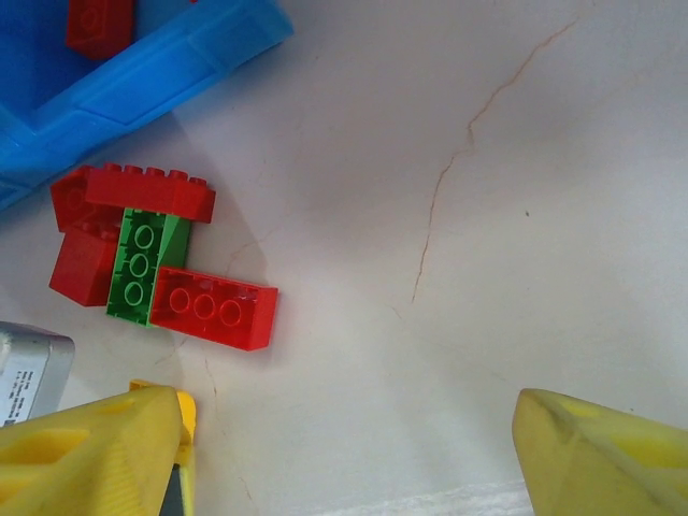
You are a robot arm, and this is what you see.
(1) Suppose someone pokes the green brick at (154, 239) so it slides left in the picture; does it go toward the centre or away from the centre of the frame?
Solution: away from the centre
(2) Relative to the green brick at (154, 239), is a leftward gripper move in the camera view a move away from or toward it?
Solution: toward
